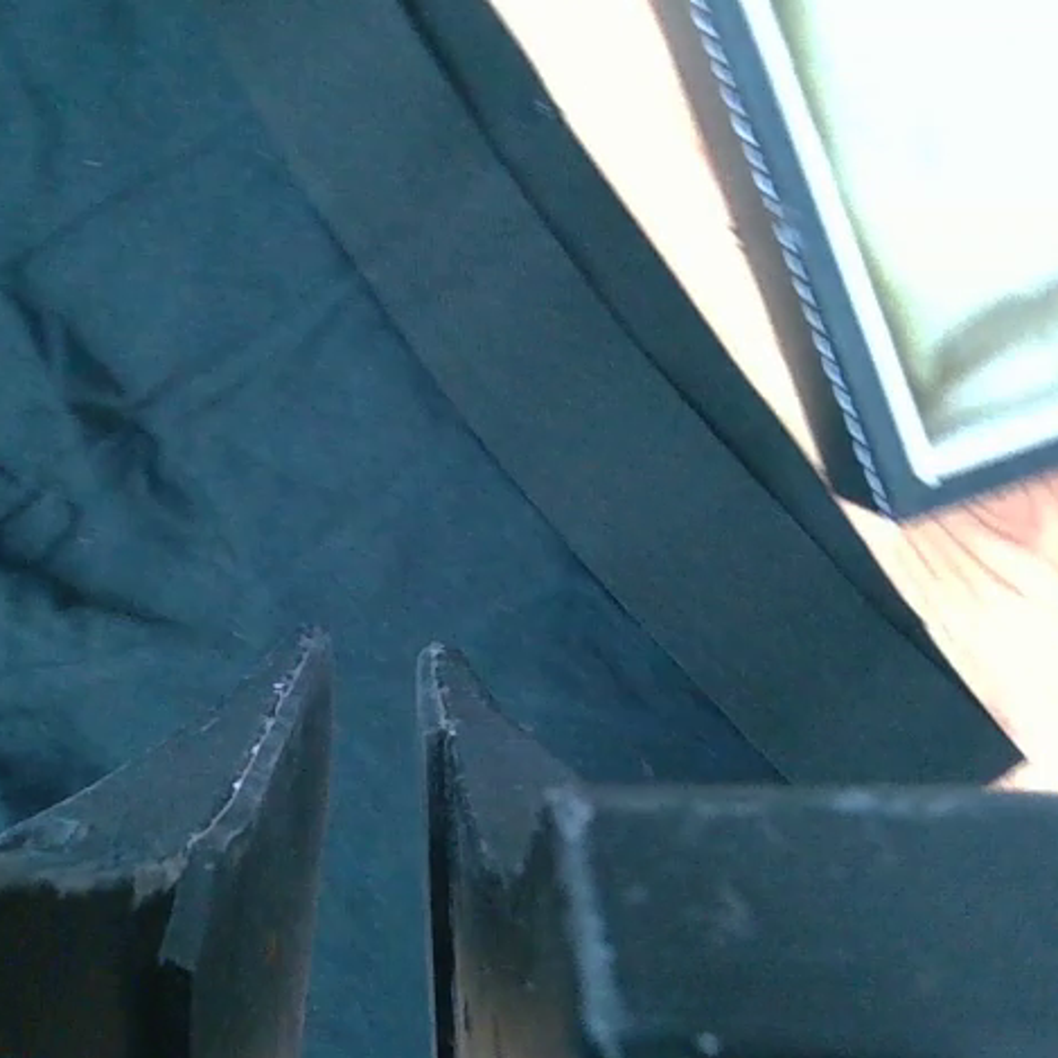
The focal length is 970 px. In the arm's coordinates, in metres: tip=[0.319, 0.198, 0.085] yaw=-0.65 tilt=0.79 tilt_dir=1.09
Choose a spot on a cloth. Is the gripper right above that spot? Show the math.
Cloth: at (64, 441)
Going straight down, the gripper lands at: (437, 588)
Error right in the image ≈ -0.088 m
Error up in the image ≈ 0.033 m
Image right, in the arm's axes = (cos(yaw), sin(yaw)) = (cos(-0.65), sin(-0.65)) = (0.796, -0.605)
Image up, in the arm's axes = (-sin(yaw), cos(yaw)) = (0.605, 0.796)
Move = error right × image right + error up × image up = -0.088 × (0.796, -0.605) + 0.033 × (0.605, 0.796) = (-0.050, 0.080) m
Target = tip + move = (0.319, 0.198) + (-0.050, 0.080) = (0.269, 0.278) m
Length of the move = √((-0.050)² + 0.080²) = 0.094 m
Lined up (within 0.02 m)? 0.094 ≥ 0.02, so no
